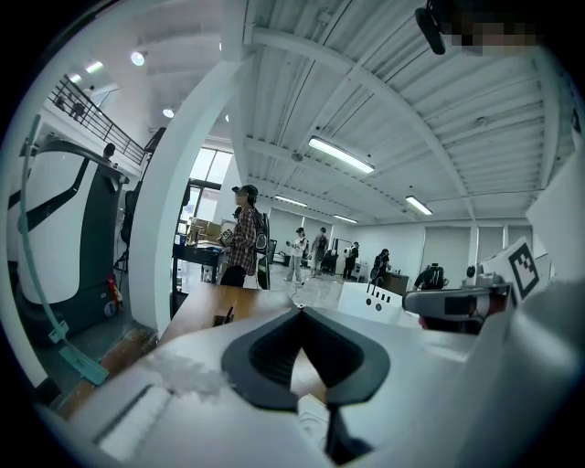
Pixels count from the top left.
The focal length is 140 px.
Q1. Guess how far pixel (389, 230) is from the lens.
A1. about 14.3 feet

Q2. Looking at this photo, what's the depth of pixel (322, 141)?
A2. about 5.4 feet

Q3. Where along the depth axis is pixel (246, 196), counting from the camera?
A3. about 4.4 feet

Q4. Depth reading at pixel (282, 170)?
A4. about 10.9 feet

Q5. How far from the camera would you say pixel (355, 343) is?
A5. about 0.2 feet

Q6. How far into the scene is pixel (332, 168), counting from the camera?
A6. about 8.8 feet

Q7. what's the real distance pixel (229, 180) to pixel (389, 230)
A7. about 21.6 feet

